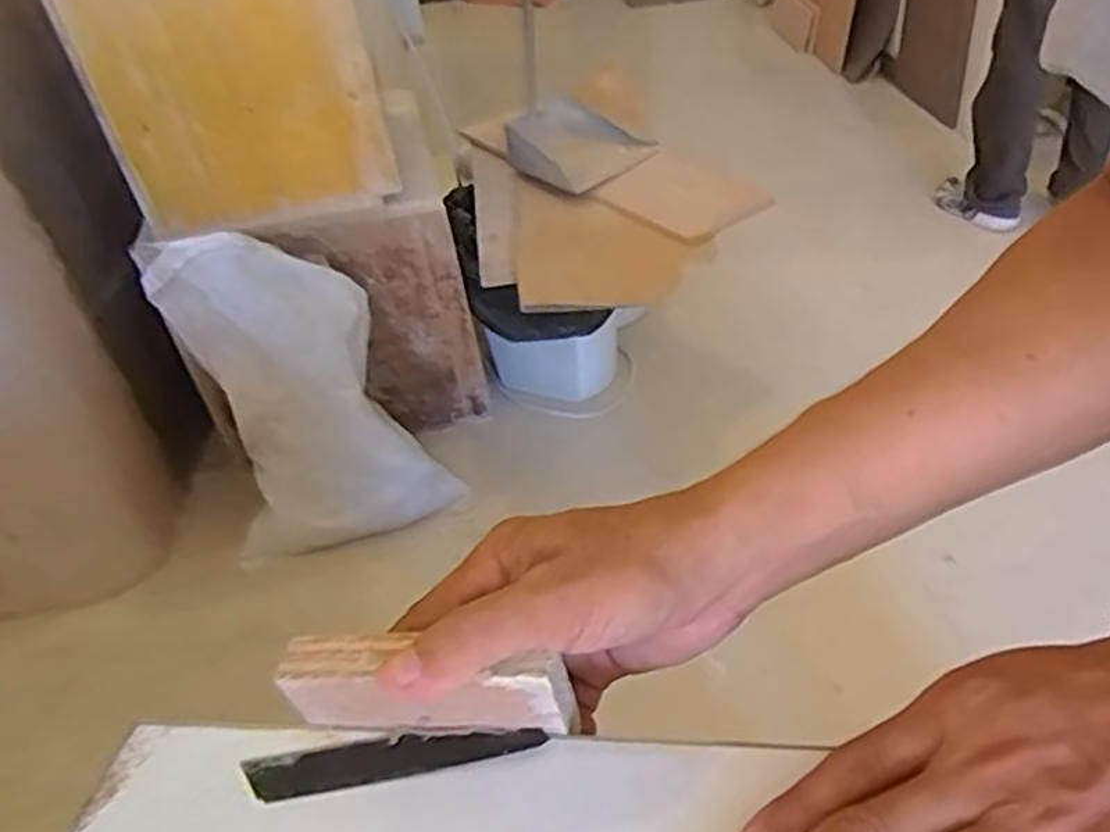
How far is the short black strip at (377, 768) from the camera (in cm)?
28.9
